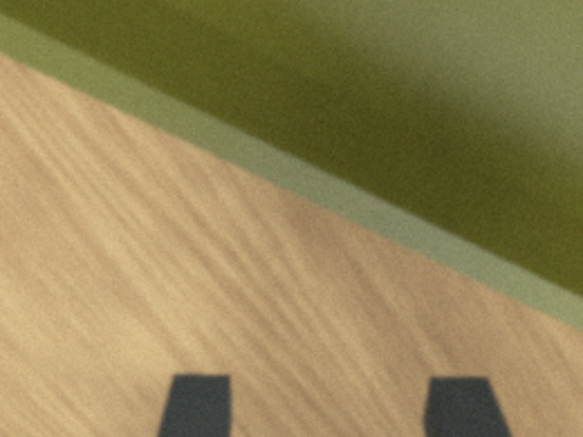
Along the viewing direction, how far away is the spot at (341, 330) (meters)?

approx. 0.214 m

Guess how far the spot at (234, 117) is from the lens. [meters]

approx. 0.149 m

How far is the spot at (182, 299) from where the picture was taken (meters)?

approx. 0.208 m

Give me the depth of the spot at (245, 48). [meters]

approx. 0.167 m

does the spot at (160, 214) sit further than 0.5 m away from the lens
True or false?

false

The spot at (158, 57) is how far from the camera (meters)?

approx. 0.150 m

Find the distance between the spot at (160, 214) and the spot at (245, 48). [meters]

approx. 0.042 m

